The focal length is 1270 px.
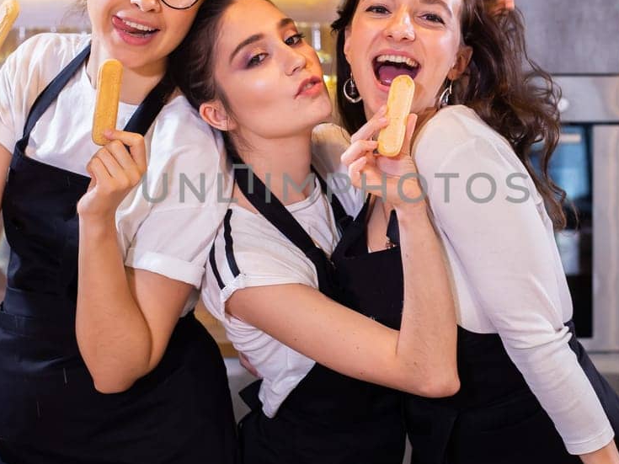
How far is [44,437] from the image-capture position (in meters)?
2.13

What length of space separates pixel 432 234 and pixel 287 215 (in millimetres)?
291

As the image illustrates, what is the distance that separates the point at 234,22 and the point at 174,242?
374 mm

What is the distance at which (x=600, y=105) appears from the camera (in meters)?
3.41

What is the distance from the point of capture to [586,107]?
11.2 ft

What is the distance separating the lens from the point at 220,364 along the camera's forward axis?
7.24ft

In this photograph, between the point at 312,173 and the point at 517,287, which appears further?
the point at 312,173

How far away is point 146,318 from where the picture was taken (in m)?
1.98

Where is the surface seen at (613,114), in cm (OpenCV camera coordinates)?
(82, -32, 341)

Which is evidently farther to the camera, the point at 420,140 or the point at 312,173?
the point at 312,173

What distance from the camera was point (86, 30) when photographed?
3.44 meters

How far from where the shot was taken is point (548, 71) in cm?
339

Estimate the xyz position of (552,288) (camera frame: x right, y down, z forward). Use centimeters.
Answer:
(34, 8, 180)

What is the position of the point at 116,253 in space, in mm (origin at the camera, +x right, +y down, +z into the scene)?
(-284, 32, 1882)

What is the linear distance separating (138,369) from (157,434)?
0.15m

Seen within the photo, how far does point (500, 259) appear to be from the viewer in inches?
69.6

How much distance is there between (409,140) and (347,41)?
346mm

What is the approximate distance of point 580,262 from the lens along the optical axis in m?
3.46

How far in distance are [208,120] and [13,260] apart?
1.48ft

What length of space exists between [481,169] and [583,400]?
0.35 metres
